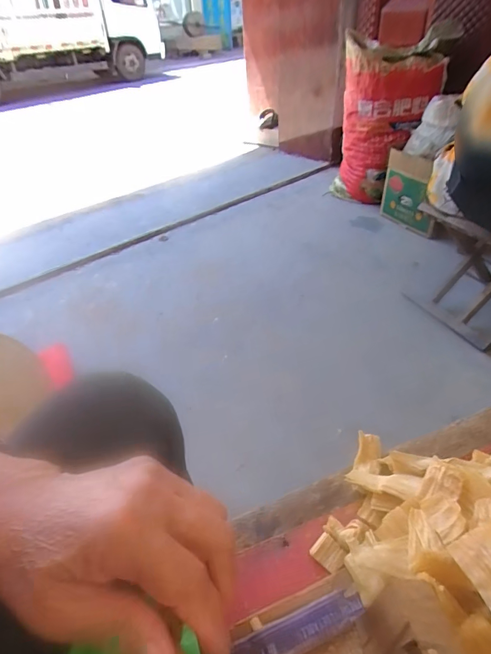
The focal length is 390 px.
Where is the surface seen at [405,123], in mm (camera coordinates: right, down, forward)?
(627, -796, 1518)

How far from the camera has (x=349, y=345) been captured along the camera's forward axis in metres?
1.03

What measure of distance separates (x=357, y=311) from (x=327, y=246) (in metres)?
0.43

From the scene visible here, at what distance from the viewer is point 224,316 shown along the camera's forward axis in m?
1.19

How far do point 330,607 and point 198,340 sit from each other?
0.94 meters

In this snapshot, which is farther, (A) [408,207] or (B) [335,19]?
(B) [335,19]

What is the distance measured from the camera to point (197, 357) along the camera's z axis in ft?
3.54

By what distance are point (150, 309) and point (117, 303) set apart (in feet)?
0.45

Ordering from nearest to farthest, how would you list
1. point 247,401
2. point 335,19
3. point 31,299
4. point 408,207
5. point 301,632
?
point 301,632 → point 247,401 → point 31,299 → point 408,207 → point 335,19

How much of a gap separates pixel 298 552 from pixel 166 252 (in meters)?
1.39

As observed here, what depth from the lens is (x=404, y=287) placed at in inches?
46.25

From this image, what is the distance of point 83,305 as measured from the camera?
1.30 meters

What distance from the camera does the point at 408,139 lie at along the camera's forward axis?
1499 mm

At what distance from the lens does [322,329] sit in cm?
108.7

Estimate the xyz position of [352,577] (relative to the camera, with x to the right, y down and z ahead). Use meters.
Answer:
(0.062, 0.145, 0.224)

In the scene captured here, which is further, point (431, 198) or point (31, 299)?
point (31, 299)

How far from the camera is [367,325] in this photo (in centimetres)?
107.5

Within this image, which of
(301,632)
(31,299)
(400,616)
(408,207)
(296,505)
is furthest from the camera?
(408,207)

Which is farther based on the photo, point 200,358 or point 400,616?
point 200,358

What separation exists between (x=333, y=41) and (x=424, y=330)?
5.636ft

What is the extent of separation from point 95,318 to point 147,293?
19.3 cm

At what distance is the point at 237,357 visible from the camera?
1046 millimetres

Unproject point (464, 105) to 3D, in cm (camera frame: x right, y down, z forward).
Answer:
(61.6, -62.2, 109.0)
